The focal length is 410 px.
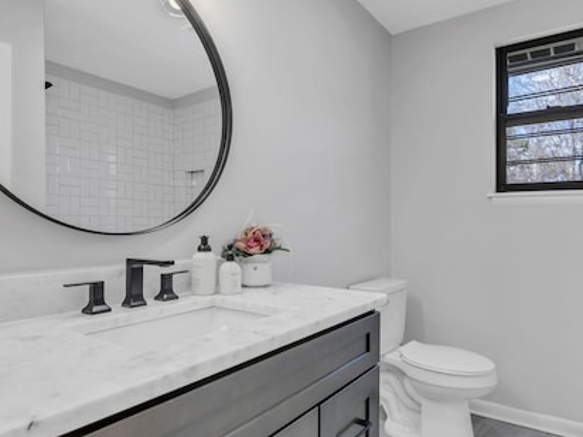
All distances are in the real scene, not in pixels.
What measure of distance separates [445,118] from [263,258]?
5.67ft

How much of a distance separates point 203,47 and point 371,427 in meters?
1.40

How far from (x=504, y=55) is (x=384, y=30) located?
0.80 m

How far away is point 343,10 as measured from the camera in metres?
2.38

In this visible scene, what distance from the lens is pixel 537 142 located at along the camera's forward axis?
2.35 meters

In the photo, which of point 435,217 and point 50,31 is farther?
point 435,217

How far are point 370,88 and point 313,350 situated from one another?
2.05 m

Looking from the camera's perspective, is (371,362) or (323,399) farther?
(371,362)

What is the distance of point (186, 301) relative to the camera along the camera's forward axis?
1.27 metres

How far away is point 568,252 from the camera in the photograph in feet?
7.26

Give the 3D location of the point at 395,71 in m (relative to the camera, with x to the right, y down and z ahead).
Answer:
(0.73, -1.02, 2.85)

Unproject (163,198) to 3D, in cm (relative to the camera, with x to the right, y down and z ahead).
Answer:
(-42, -6, 139)

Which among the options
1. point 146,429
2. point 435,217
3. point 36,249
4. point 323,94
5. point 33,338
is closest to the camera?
point 146,429

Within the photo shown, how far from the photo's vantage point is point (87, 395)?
589mm

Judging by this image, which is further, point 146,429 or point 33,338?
point 33,338

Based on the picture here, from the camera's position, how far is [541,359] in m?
2.28

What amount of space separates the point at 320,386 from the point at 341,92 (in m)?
1.76

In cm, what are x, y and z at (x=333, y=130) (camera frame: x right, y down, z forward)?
(23, -48, 226)

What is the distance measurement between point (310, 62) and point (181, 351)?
1.71 meters

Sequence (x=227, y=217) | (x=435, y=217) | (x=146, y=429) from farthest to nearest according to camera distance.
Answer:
(x=435, y=217), (x=227, y=217), (x=146, y=429)

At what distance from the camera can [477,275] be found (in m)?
2.50

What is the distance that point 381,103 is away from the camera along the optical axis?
9.03ft

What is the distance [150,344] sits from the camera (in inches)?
44.7
